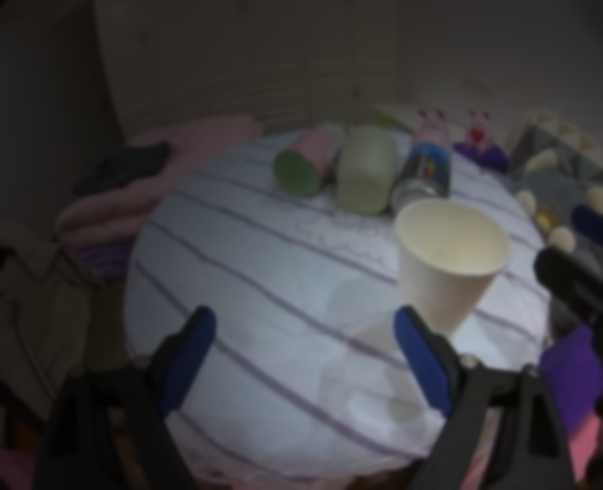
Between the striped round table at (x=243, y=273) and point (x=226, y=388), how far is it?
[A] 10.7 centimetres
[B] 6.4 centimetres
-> A
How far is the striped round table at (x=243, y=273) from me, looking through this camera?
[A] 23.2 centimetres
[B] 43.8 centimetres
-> A
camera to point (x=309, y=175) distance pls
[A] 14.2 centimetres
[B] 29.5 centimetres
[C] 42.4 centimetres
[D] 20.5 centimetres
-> B
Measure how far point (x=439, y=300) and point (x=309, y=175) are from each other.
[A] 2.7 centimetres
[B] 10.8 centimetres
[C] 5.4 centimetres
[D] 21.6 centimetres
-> D
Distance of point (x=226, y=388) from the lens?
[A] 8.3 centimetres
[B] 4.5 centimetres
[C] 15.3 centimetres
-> C
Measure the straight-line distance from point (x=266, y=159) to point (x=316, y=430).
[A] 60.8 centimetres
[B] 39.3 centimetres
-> B
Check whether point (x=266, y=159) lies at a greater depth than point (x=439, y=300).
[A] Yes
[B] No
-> A
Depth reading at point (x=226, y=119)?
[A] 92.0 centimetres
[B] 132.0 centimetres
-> B
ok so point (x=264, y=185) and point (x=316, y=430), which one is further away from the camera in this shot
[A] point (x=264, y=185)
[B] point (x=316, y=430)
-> A
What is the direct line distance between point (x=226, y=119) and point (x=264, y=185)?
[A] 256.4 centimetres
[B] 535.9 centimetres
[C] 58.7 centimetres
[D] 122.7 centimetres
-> D
